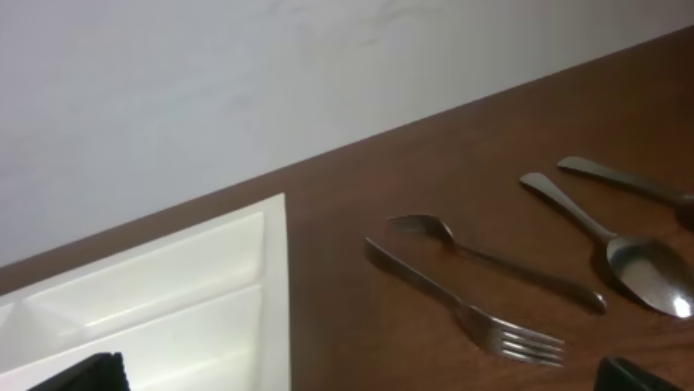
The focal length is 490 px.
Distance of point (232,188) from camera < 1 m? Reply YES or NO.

YES.

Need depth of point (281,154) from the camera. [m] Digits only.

0.620

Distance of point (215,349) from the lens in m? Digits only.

0.352

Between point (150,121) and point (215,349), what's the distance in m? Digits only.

0.338

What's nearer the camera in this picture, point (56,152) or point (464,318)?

point (464,318)

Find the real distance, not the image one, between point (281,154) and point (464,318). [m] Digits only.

0.368

